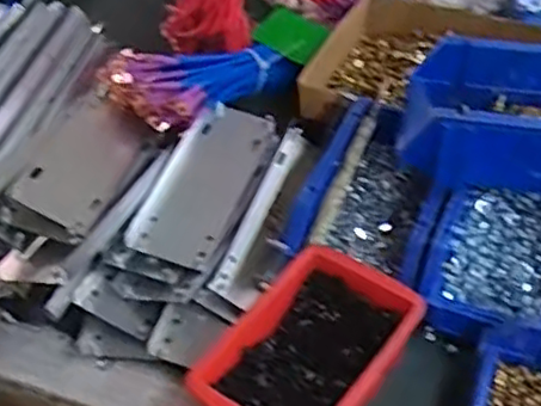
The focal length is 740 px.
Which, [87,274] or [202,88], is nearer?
[87,274]

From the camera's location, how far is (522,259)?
543 millimetres

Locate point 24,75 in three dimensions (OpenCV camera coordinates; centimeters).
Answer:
(-22.9, -11.8, 69.5)

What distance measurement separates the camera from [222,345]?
49.1 cm

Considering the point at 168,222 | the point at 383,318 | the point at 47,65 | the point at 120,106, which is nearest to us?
the point at 383,318

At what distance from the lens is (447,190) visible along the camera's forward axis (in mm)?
541

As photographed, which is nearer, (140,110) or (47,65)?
(140,110)

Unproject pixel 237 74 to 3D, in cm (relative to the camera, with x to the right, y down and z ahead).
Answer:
(-3.1, -11.8, 68.2)

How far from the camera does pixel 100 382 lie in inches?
21.12

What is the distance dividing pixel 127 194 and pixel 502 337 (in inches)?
11.09

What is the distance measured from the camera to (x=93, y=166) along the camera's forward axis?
1.878ft

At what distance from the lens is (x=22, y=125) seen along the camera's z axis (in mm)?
668

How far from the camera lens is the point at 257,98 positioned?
2.298 feet

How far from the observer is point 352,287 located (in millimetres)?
532

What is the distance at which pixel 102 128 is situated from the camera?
60.1 centimetres

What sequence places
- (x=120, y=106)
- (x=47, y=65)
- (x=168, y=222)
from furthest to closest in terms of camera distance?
(x=47, y=65) > (x=120, y=106) > (x=168, y=222)

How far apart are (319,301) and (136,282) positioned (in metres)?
0.14

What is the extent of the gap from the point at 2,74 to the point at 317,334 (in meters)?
0.39

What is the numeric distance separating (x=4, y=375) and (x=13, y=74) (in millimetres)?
290

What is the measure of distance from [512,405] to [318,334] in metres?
0.14

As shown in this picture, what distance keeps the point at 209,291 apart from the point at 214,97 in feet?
0.64

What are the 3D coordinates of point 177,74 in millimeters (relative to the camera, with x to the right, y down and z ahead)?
(-82, -113, 650)

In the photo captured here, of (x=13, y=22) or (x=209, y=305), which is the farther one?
(x=13, y=22)
